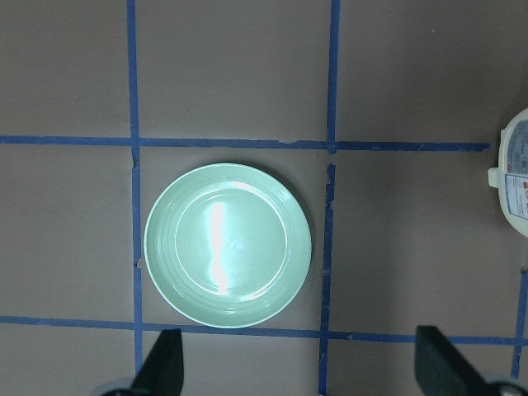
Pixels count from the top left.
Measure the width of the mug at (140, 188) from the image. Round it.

Not in this picture.

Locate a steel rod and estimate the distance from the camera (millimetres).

Not in view.

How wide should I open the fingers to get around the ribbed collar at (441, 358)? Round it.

No ribbed collar in view.

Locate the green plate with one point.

(226, 245)

